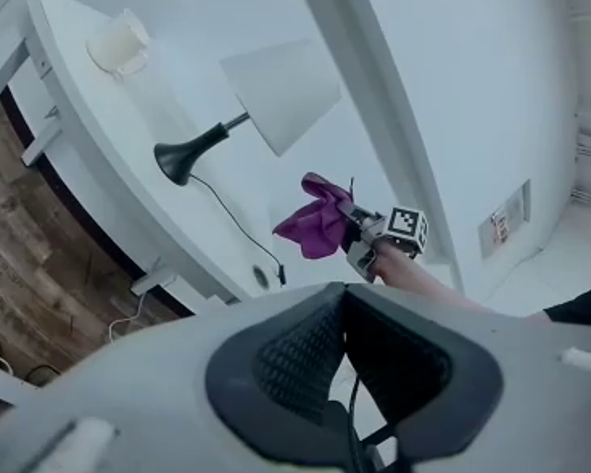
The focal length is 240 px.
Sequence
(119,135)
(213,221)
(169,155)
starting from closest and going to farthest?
(119,135), (169,155), (213,221)

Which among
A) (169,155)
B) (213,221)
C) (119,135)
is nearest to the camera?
(119,135)

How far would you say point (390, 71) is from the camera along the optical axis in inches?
27.84

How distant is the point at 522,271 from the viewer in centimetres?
160.5

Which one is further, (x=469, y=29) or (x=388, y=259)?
(x=469, y=29)

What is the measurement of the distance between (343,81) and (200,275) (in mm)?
820

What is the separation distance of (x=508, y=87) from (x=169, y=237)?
4.848 feet

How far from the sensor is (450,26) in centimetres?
58.8

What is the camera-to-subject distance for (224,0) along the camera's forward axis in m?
0.584

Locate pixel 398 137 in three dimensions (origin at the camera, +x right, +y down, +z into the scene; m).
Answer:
(0.455, -0.427, 0.951)

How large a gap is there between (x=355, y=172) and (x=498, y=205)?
3.190ft

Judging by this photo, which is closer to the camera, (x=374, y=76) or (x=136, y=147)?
(x=136, y=147)

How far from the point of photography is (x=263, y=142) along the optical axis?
87.2 centimetres

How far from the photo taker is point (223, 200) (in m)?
0.634

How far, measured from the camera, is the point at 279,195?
1005 millimetres

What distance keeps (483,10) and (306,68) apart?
40.94 inches

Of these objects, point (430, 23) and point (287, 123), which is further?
point (430, 23)

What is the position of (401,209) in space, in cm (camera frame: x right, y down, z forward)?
(19.6, -4.3, 42.7)

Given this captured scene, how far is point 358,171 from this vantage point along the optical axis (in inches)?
39.87

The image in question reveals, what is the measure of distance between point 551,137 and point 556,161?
279 mm

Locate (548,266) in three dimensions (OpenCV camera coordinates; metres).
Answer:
(2.076, 0.417, 1.473)

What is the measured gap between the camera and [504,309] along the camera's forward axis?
61.10 inches

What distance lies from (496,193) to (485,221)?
192 mm
